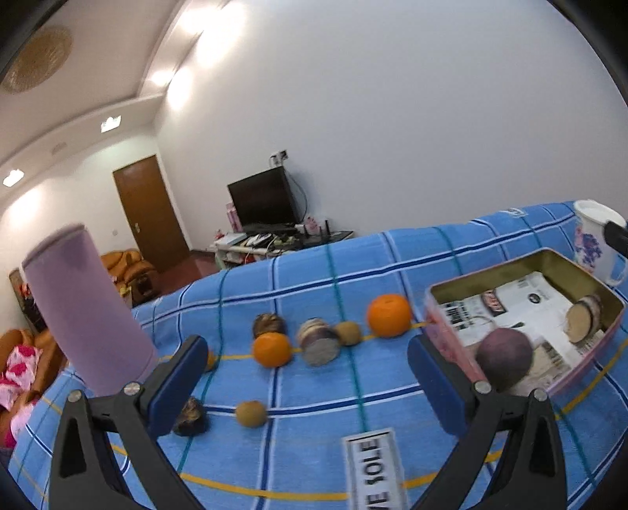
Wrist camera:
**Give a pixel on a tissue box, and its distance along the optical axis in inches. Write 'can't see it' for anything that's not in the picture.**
can't see it

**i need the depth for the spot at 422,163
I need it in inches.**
about 42.3 inches

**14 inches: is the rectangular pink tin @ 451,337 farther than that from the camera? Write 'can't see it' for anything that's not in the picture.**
no

